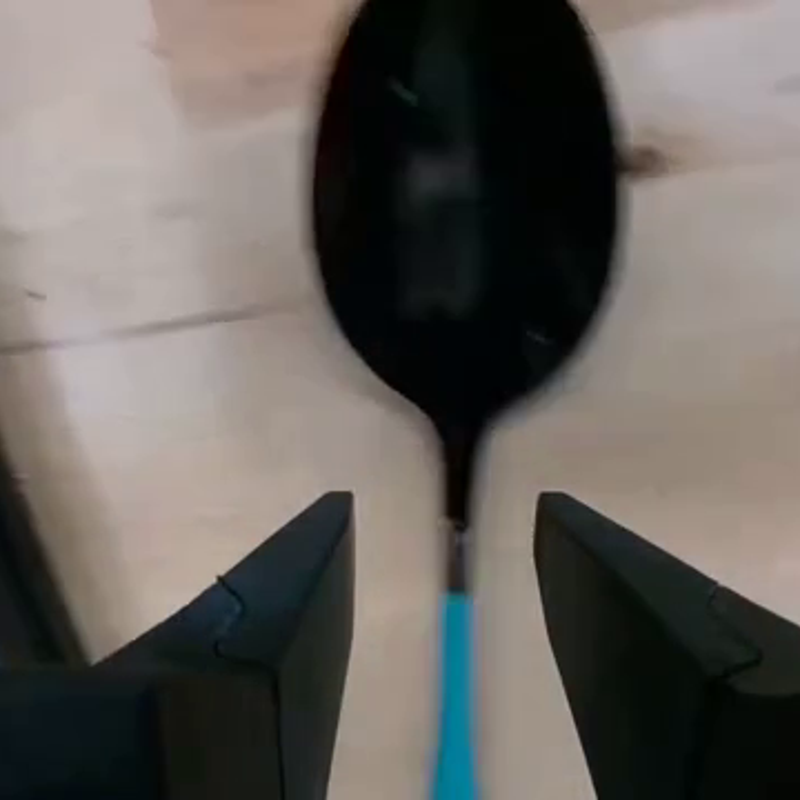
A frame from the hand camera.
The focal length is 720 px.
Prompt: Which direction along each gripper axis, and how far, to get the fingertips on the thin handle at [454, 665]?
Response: right: 2 millimeters, then down: 37 millimeters, then forward: 15 millimeters

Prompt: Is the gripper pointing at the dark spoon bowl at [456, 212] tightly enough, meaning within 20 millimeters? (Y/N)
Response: N

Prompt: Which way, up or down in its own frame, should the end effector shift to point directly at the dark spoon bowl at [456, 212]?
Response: up

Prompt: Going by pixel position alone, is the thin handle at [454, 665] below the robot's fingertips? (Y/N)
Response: Y

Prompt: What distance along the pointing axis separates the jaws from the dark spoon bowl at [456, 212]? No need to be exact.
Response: 1 centimeter

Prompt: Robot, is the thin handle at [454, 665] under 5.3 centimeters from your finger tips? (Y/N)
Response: Y

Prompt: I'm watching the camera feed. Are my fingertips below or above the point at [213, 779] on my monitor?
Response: above

